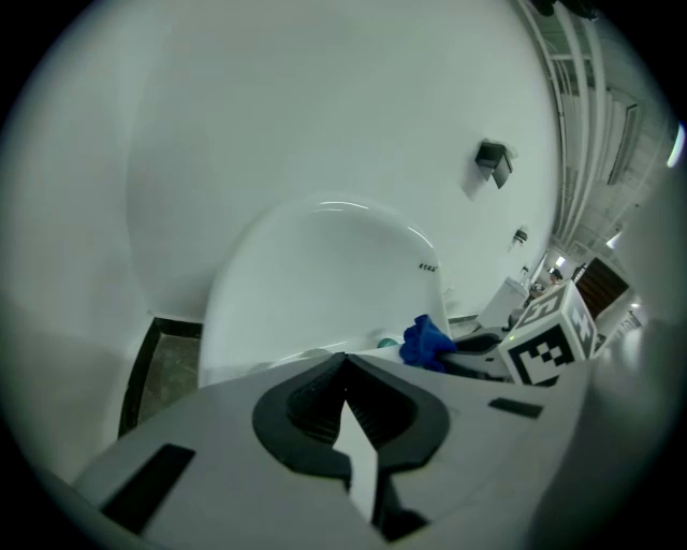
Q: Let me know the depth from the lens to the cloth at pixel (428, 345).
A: 0.205 m
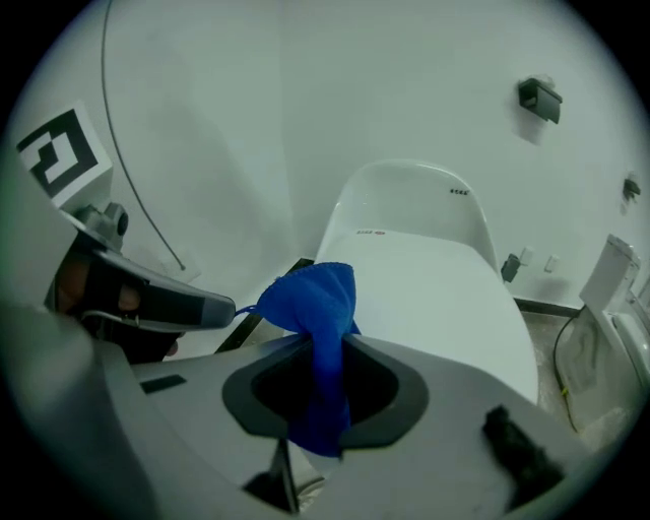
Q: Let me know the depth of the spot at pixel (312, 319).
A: 0.104 m
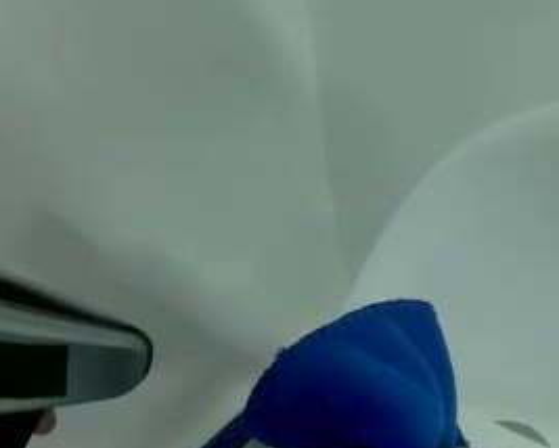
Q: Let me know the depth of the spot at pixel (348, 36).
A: 0.500 m
